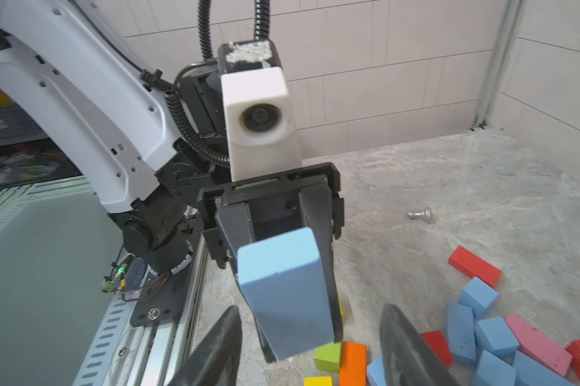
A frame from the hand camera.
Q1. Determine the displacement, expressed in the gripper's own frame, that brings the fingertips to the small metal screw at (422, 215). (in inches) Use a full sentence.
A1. It's 7.9 inches to the right, 7.6 inches down and 12.8 inches forward in the gripper's frame.

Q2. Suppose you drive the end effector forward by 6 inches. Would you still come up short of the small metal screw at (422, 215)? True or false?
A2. true

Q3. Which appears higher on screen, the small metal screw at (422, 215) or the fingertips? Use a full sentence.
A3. The small metal screw at (422, 215) is higher in the picture.

